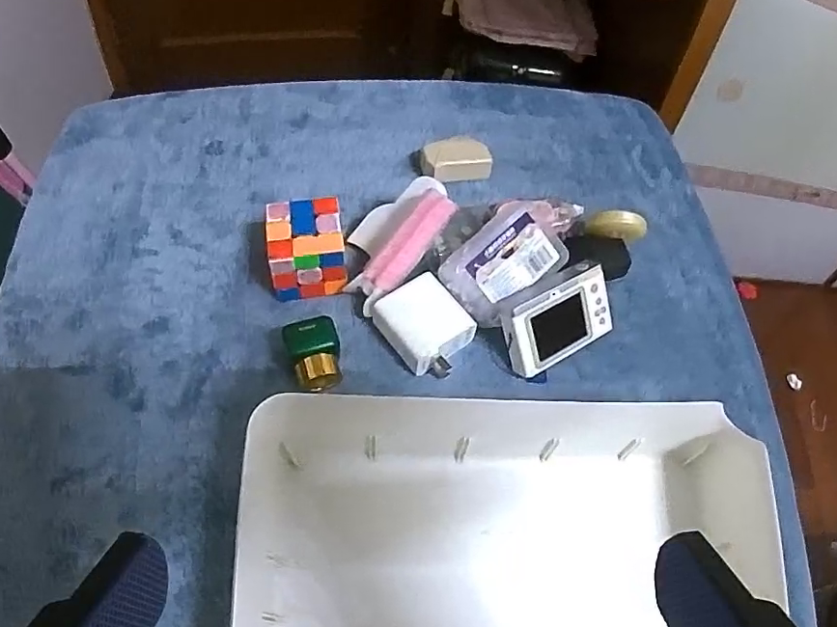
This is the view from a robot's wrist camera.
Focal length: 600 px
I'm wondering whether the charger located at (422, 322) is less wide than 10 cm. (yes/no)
yes

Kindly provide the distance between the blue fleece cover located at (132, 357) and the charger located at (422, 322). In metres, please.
roughly 0.220 m

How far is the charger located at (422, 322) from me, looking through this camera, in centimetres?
Depth: 41.3 cm.

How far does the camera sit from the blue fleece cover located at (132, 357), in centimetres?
Looks like 41.9 cm.

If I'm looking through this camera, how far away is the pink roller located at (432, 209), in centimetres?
The camera is 40.3 cm from the pink roller located at (432, 209).

